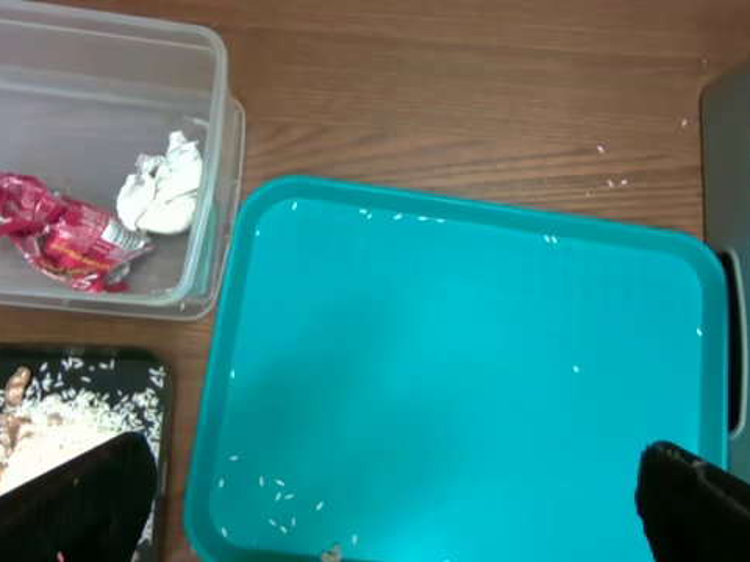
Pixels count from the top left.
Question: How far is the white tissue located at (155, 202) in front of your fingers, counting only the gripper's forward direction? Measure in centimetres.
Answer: 28.7 cm

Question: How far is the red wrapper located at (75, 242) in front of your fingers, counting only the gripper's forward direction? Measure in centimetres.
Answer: 28.7 cm

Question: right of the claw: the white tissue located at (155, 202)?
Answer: Nope

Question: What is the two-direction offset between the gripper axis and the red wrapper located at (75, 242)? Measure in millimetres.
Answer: 245 mm left and 70 mm down

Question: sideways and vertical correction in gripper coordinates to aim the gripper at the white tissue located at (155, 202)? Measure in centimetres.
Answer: 17.7 cm left and 3.8 cm down

